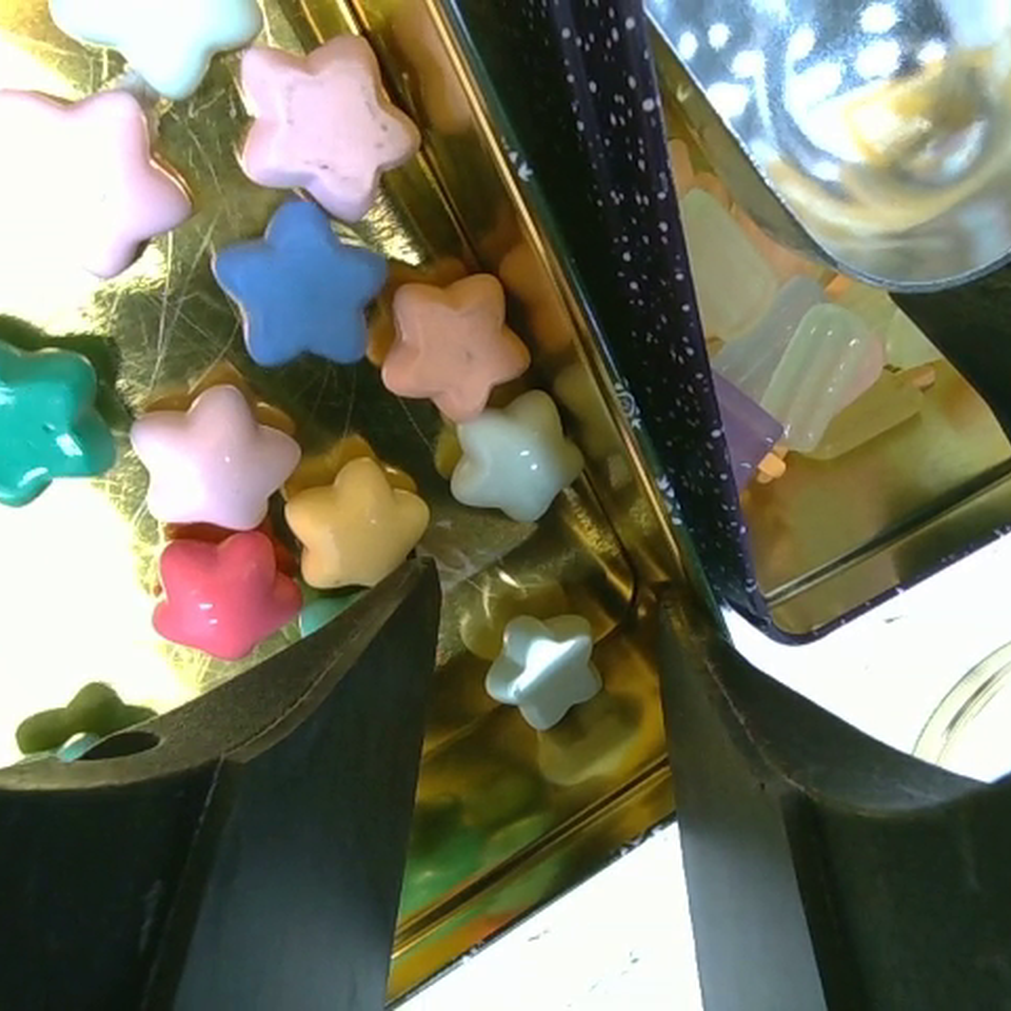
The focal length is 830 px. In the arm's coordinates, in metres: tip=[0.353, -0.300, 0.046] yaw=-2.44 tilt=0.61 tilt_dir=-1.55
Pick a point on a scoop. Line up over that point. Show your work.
Scoop: at (900, 137)
Where the gripper would land: (513, 583)
Error right in the picture ≈ 0.046 m
Error up in the picture ≈ 0.079 m
Picture right, in the arm's axes = (cos(yaw), sin(yaw)) = (cos(-2.44), sin(-2.44)) = (-0.764, -0.645)
Picture up, in the arm's axes = (-sin(yaw), cos(yaw)) = (0.645, -0.764)
Move = error right · picture right + error up · picture up = 0.046 · (-0.764, -0.645) + 0.079 · (0.645, -0.764) = (0.016, -0.090) m
Goal = tip + move = (0.353, -0.300) + (0.016, -0.090) = (0.369, -0.390) m
Length of the move = √(0.016² + (-0.090)²) = 0.091 m
Lined up to begin with (within 0.02 m)? 0.091 ≥ 0.02, so no
